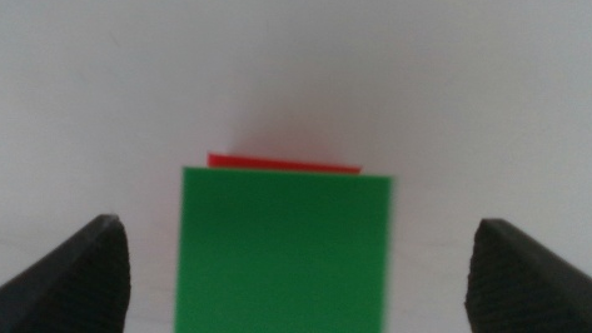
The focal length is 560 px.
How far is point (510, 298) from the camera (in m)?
0.10
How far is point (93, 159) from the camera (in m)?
0.23
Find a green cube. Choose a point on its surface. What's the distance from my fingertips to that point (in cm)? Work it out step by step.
Where the fingertips would meet: pixel (294, 262), depth ≈ 11.9 cm
Green cube: pixel (283, 244), depth ≈ 13.9 cm
Ahead = object depth − fingertip depth = 13.9 − 11.9 = 2.0 cm
Right of the fingertips ≈ -0.2 cm
Down from the fingertips ≈ 0.1 cm
Straight-line distance = √(ahead² + right² + down²) = √(2.0² + (-0.2)² + 0.1²) = 2.0 cm
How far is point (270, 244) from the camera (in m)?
0.14
